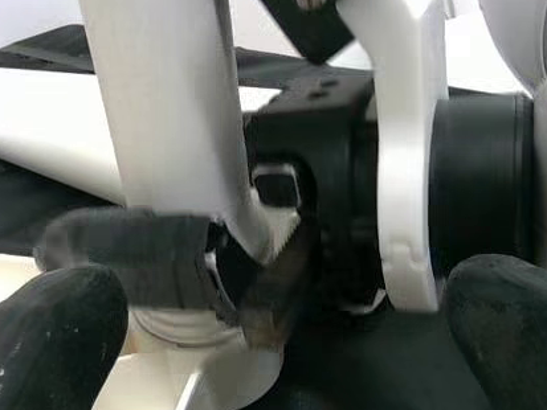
The depth of point 191,39 is 12.0 centimeters.
Along the camera's viewing axis, point 198,3 is 11.8 centimeters out.
The additional distance from the camera to point 16,233, beyond point 329,400, is 8.2 centimeters.
From the camera's viewpoint, the closer of point 530,220 and point 252,151 is point 530,220.
